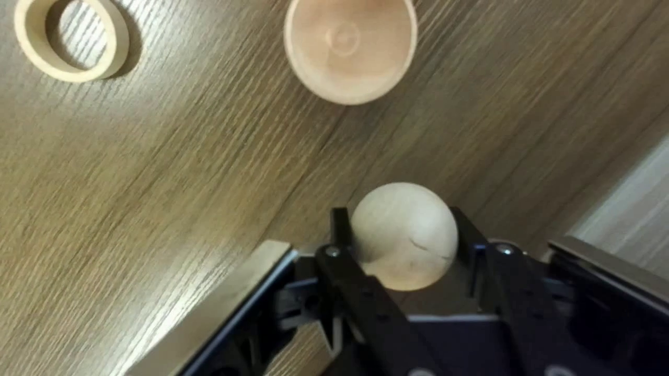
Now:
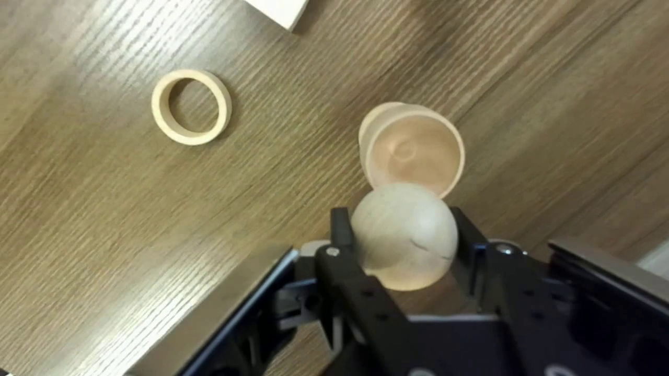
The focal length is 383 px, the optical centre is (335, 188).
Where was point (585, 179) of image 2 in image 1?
[576, 59]
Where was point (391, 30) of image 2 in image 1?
out of view
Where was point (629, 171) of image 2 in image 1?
[627, 40]
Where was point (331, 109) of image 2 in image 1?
[252, 14]
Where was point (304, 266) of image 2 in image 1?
on the gripper
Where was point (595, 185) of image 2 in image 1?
[589, 65]
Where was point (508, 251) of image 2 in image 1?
on the gripper
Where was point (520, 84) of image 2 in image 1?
out of view
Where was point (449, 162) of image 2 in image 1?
[399, 33]
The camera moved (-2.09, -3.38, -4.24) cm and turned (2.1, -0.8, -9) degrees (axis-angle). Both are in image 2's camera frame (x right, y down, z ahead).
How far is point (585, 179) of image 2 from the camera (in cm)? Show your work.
In image 1: (576, 59)
Lens distortion: small
With the camera's turn undone = (576, 59) rotated by (-2.1, 0.8, 9) degrees = (597, 113)
Disparity in y = 113 − 179 = -66 px
Pixels from centre = 113 − 188 = -75 px
Depth = (focal length × move down − pixels from centre × move ahead) ÷ disparity = (383 × (-3.38) − (-75) × (-4.24)) ÷ (-66) = (-1294.54 − 318) ÷ (-66) = -1612.54 ÷ (-66) = 24.4 cm
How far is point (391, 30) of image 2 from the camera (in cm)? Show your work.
In image 1: out of view, so can't triangulate
Estimated depth ≈ 21.3 cm
